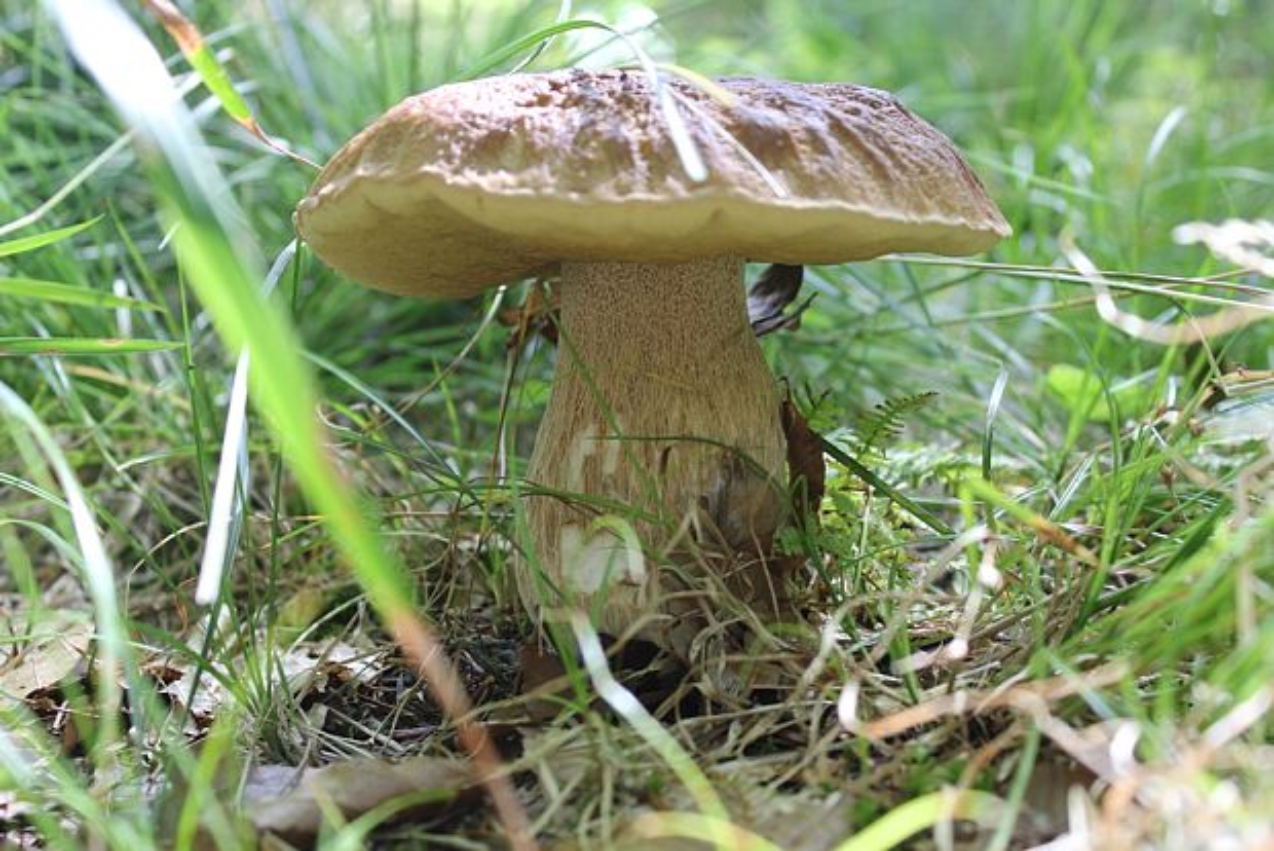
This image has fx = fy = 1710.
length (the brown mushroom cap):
0.131 metres
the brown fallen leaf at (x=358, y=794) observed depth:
0.323 metres
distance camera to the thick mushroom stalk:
0.379 metres
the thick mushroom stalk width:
0.055 metres
